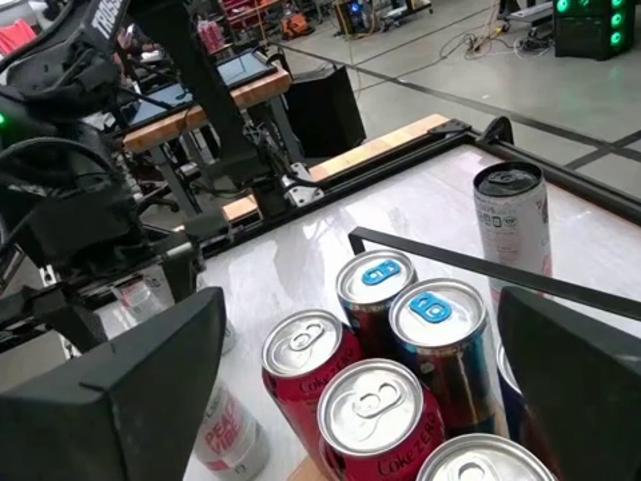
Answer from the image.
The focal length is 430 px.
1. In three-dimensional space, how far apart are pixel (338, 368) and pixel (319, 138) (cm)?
I get 265cm.
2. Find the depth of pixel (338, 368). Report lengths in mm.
Looks like 248mm.
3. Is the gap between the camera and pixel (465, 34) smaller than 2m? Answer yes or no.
No.
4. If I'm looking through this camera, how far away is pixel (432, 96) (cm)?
337cm or so.
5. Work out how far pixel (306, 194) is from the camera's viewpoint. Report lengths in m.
Looks like 0.78m.
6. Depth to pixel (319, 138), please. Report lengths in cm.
Close to 280cm.
